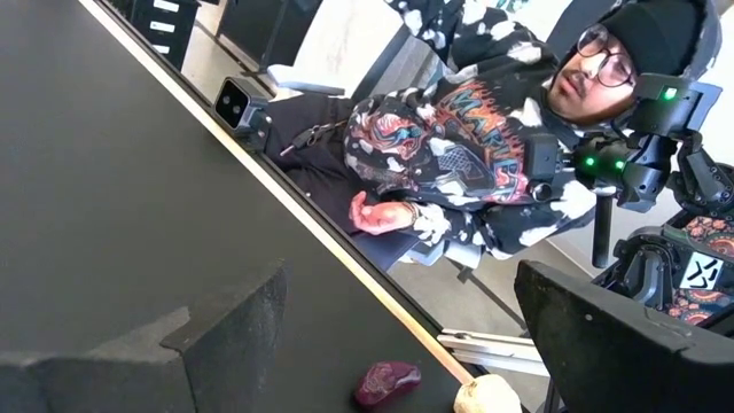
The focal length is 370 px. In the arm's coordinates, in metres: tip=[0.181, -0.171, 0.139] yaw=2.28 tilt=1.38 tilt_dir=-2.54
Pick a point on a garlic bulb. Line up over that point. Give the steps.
Garlic bulb: pixel (485, 396)
Where the gripper would land: below the picture
Offset right in the picture ≈ 0.145 m
Offset up in the picture ≈ 0.066 m
Picture right, in the arm's axes = (cos(yaw), sin(yaw)) = (cos(2.28), sin(2.28)) = (-0.651, 0.759)
Picture up, in the arm's axes = (-sin(yaw), cos(yaw)) = (-0.759, -0.651)
Move = offset right × picture right + offset up × picture up = 0.145 × (-0.651, 0.759) + 0.066 × (-0.759, -0.651) = (-0.144, 0.067) m
New position = tip + move = (0.181, -0.171) + (-0.144, 0.067) = (0.037, -0.104) m
Length of the move = √((-0.144)² + 0.067²) = 0.159 m
Lined up to begin with (within 0.02 m)? 0.159 ≥ 0.02, so no
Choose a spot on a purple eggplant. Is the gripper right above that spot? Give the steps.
Purple eggplant: pixel (391, 379)
Where the gripper would land: below the picture
Offset right in the picture ≈ 0.079 m
Offset up in the picture ≈ 0.069 m
Picture right, in the arm's axes = (cos(yaw), sin(yaw)) = (cos(2.28), sin(2.28)) = (-0.651, 0.759)
Picture up, in the arm's axes = (-sin(yaw), cos(yaw)) = (-0.759, -0.651)
Move = offset right × picture right + offset up × picture up = 0.079 × (-0.651, 0.759) + 0.069 × (-0.759, -0.651) = (-0.104, 0.015) m
New position = tip + move = (0.181, -0.171) + (-0.104, 0.015) = (0.077, -0.156) m
Length of the move = √((-0.104)² + 0.015²) = 0.105 m
Lined up (within 0.02 m)? 0.105 ≥ 0.02, so no
